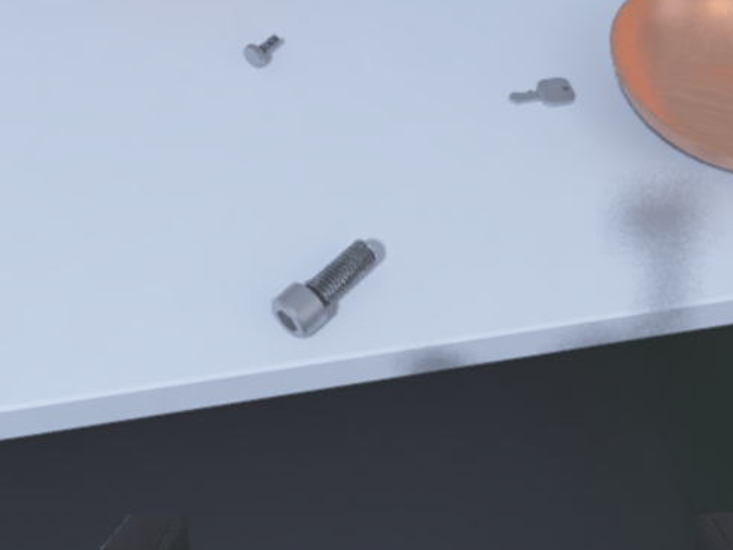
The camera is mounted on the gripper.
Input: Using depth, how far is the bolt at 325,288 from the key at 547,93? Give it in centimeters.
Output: Somewhere around 20.7 cm.
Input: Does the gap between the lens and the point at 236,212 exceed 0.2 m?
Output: Yes.
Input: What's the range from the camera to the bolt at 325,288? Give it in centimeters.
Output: It's roughly 41.6 cm from the lens.
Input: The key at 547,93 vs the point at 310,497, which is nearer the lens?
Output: The key at 547,93 is nearer.
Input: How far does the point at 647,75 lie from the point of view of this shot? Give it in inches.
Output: It's about 20.7 in away.
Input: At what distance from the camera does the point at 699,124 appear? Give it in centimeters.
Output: The camera is 50.9 cm from the point at 699,124.
